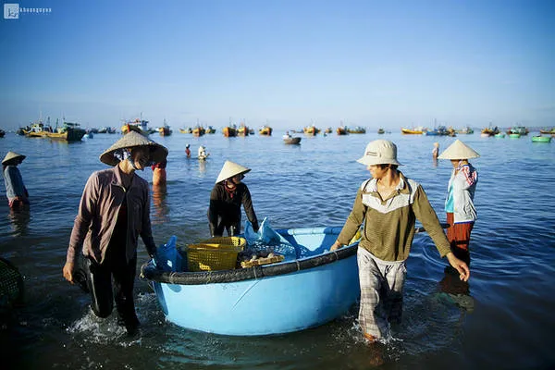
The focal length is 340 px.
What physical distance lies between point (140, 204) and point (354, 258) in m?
2.42

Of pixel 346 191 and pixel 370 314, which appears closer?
pixel 370 314

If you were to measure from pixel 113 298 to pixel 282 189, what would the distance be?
11878mm

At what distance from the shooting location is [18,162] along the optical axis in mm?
8523

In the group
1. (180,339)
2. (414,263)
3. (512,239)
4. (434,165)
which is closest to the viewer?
(180,339)

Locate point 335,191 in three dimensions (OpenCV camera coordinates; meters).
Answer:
(2.52, 0.26, 14.71)

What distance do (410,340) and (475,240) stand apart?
4395 millimetres

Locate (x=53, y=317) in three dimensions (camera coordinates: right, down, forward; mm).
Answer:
(-2988, 1768, 4504)

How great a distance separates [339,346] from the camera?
3.73 m

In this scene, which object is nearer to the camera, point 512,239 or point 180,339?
point 180,339

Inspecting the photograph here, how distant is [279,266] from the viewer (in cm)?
346

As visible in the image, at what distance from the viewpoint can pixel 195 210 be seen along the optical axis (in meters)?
11.0

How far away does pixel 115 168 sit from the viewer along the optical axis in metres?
3.29

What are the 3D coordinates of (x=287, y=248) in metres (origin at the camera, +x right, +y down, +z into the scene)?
(0.14, 0.89, 4.75)

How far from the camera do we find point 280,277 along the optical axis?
138 inches

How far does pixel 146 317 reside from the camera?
14.5 feet

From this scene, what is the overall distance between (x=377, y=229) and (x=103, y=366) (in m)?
3.15

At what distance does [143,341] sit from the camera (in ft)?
12.8

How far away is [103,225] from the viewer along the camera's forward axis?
3.25 meters

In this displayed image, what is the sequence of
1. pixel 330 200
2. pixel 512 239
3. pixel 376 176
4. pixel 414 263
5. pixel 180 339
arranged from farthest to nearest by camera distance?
pixel 330 200 > pixel 512 239 > pixel 414 263 > pixel 180 339 > pixel 376 176

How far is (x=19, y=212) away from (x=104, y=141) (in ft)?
196

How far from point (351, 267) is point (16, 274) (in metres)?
4.38

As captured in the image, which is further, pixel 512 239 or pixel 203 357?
pixel 512 239
